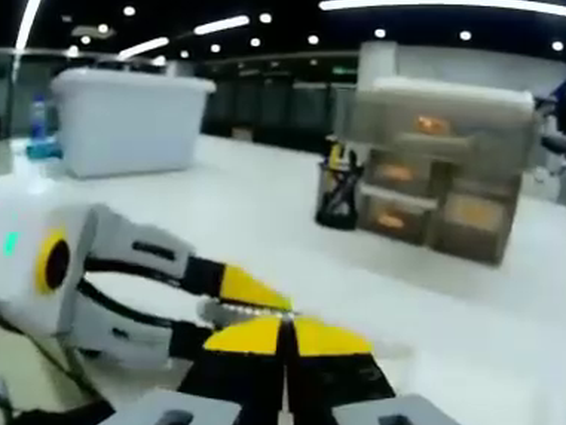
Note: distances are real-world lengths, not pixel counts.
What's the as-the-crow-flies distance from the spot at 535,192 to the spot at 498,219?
2.40 m.
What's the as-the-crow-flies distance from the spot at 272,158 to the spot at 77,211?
1.13 m.
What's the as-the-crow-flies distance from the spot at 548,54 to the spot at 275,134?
5.09 m.
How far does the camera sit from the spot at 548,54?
3.08 m.
